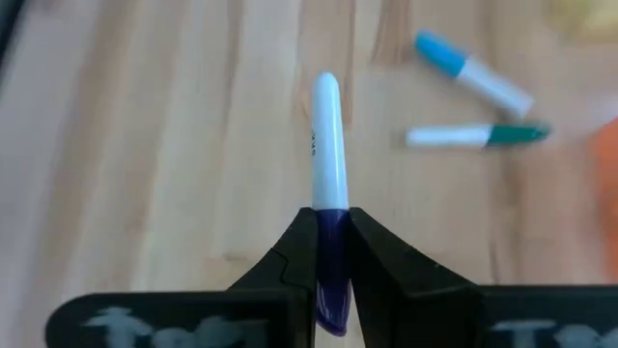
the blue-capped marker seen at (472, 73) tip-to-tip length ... 91 mm
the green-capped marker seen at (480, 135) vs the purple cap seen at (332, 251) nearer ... the purple cap
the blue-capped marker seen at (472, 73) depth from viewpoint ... 215 mm
